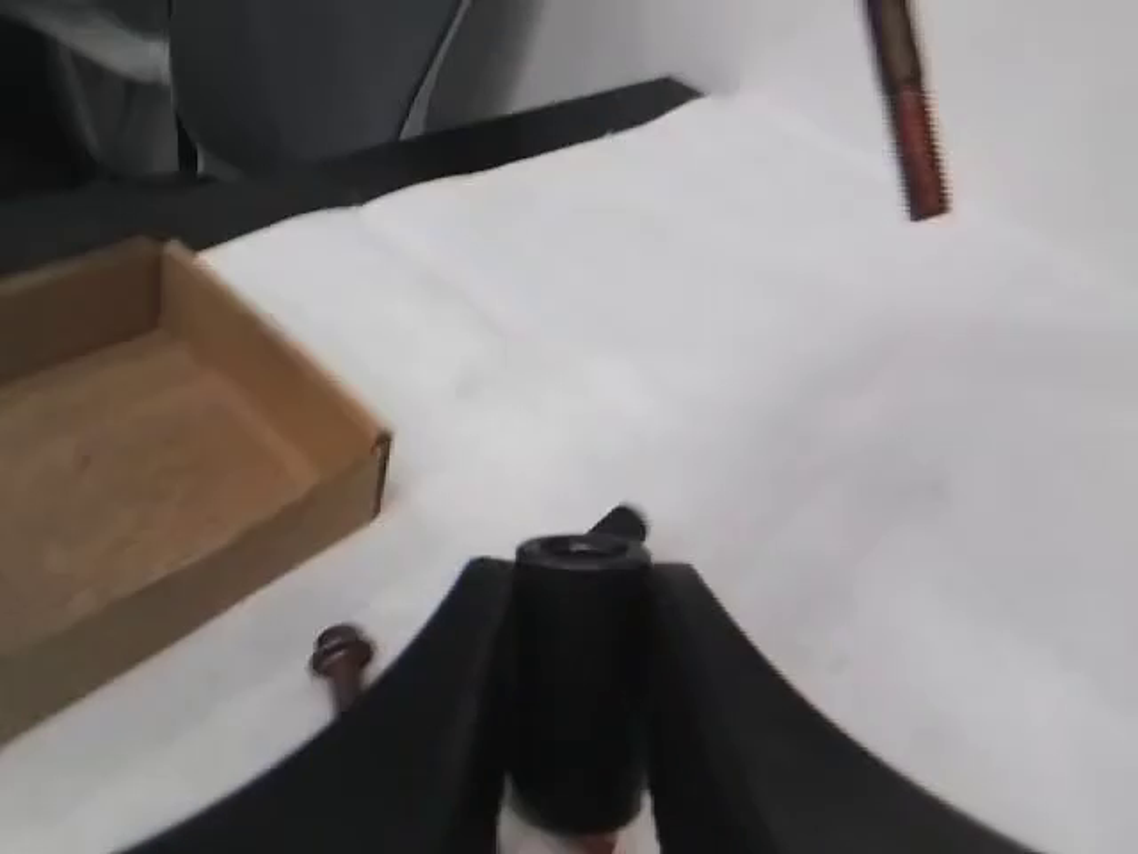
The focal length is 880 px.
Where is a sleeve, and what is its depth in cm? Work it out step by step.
Position in the image: (578, 684)
Edge pixels: (514, 671), (648, 671)
Size in the image = 648 − 514 = 134 px
Actual size ≈ 1.6 cm
Distance = focal length × actual size ÷ size in the image = 880 × 1.6 ÷ 134 = 10.5 cm
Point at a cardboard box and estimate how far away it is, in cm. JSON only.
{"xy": [233, 554], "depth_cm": 28.3}
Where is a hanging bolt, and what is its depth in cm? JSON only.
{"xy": [907, 125], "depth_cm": 18.2}
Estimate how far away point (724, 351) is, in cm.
46.5
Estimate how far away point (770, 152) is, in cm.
67.6
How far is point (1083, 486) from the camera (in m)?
0.427
